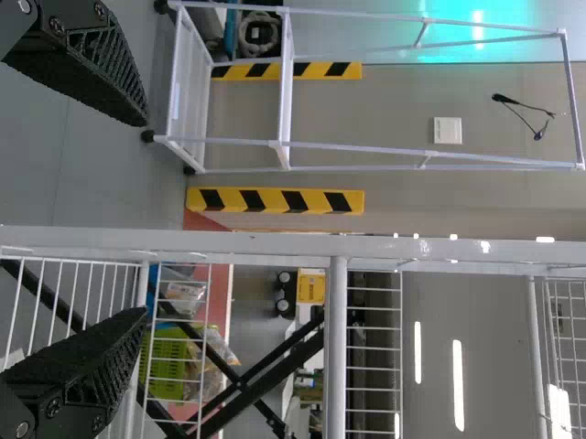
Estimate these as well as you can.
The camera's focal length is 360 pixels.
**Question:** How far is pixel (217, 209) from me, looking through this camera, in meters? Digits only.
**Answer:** 1.626

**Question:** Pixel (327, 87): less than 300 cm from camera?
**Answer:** yes

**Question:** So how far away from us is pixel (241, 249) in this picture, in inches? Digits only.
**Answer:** 10.5

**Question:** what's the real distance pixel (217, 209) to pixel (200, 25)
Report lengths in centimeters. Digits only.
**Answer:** 95.1

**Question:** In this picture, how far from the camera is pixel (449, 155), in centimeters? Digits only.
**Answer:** 133.0

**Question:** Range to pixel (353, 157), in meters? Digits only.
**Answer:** 1.587

